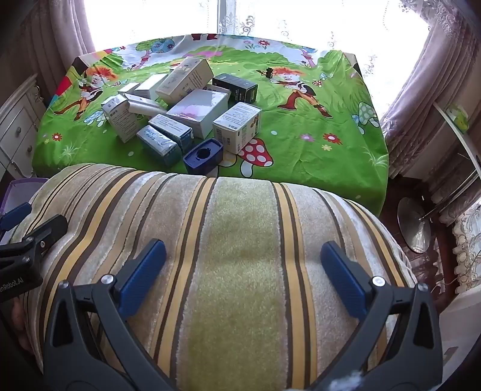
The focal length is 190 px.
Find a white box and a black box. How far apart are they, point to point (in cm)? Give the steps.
White box: at (237, 130), depth ≈ 22.1 cm
Black box: at (235, 88), depth ≈ 30.1 cm
Offset in the image plane ≈ 10.9 cm
Depth offset = 30.1 − 22.1 = 8.0 cm
Total distance = √(offset in the image plane² + depth offset²) = √(10.9² + 8.0²) = 13.5 cm
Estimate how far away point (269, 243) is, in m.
0.112
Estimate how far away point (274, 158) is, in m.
0.255
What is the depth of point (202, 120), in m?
0.242
